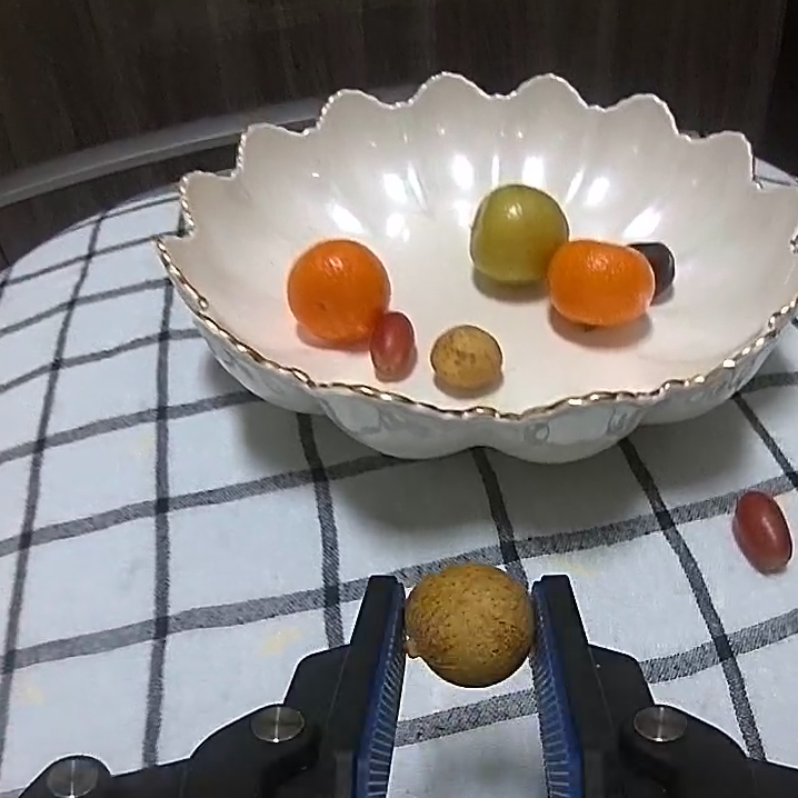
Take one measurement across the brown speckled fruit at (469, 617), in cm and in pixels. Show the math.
True size ~ 2.1 cm
Edges: (469, 565), (469, 687)
Size in the image = 687 - 565 = 122 px
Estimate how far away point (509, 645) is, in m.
0.108
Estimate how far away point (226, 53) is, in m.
0.602
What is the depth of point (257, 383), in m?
0.221
